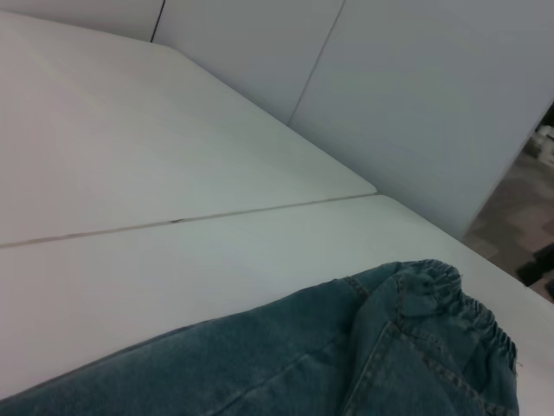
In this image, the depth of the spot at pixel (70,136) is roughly 578 millimetres.
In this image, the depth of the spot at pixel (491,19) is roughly 813 millimetres.
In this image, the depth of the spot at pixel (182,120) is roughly 779 millimetres.
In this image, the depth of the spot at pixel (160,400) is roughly 307 millimetres.
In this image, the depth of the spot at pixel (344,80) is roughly 958 millimetres.
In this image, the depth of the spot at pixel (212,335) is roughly 366 millimetres.
